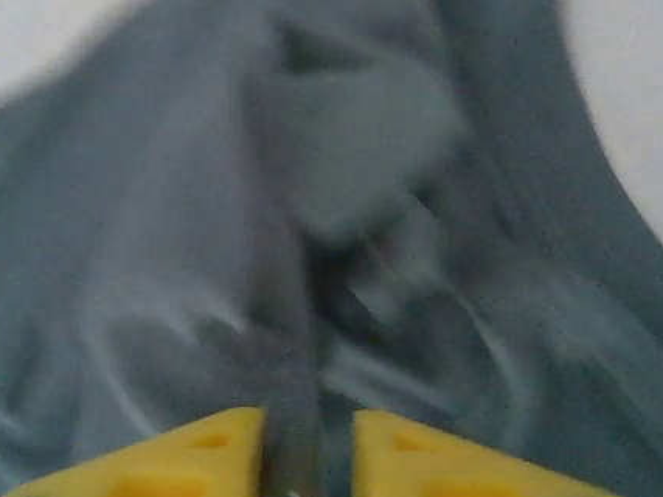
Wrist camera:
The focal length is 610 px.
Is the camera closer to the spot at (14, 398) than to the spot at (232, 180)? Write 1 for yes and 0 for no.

0

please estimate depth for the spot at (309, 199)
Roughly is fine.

18 centimetres

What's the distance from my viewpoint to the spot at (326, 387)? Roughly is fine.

18 centimetres

